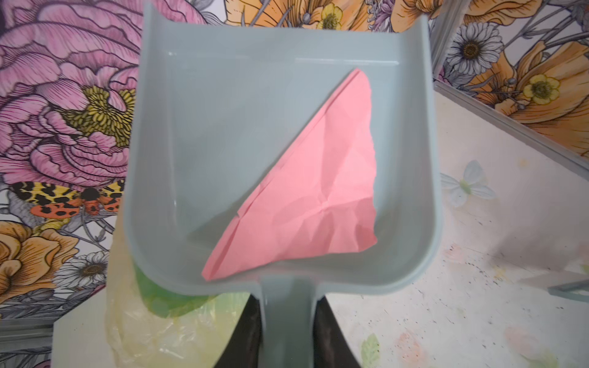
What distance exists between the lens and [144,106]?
0.10 m

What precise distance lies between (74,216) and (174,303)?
0.33m

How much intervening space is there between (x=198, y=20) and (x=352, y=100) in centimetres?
27.7

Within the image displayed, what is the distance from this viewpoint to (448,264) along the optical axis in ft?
1.23

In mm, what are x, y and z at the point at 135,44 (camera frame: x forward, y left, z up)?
(260, 191, 156)

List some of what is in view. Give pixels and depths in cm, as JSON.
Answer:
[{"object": "yellowish plastic liner", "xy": [143, 334], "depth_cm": 18.1}, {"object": "grey-blue dustpan", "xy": [197, 143], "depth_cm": 10.5}]

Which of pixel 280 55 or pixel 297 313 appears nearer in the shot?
pixel 297 313

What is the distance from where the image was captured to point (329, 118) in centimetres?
10.5

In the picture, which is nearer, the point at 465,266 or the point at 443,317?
the point at 443,317

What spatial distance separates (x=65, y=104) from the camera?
0.858 feet

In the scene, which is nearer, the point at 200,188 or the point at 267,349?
the point at 267,349

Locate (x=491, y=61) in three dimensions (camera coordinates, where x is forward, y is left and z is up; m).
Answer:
(0.501, -0.496, 0.263)

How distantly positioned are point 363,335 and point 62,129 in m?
0.54

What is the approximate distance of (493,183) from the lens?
16.59 inches

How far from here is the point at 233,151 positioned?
0.10m

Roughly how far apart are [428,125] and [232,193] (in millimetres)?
103

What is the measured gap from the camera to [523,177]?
414 millimetres

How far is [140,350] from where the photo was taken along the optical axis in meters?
0.18
